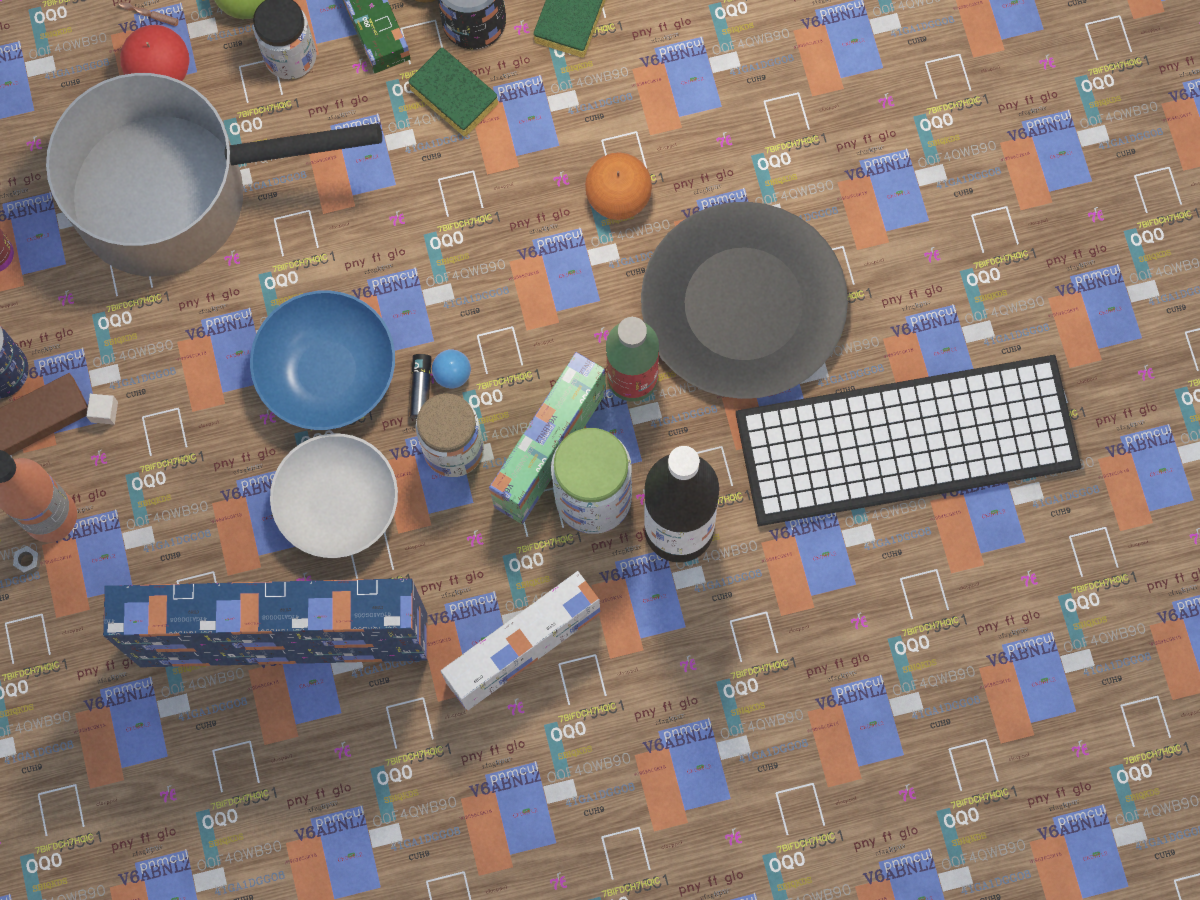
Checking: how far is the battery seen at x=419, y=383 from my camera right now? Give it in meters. The battery seen at x=419, y=383 has a depth from the camera of 2.75 m.
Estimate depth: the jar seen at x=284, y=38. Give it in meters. The camera is separated from the jar seen at x=284, y=38 by 2.76 m.
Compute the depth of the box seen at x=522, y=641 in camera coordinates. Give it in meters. Relative to the camera, the box seen at x=522, y=641 sits at a depth of 2.61 m.
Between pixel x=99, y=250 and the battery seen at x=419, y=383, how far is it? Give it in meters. The 3D distance between the battery seen at x=419, y=383 and pixel x=99, y=250 comes to 0.38 m.
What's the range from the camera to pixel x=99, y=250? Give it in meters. The distance between the lens and pixel x=99, y=250 is 2.75 m.
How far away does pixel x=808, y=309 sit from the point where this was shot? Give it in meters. The range from the camera to pixel x=808, y=309 is 2.78 m.
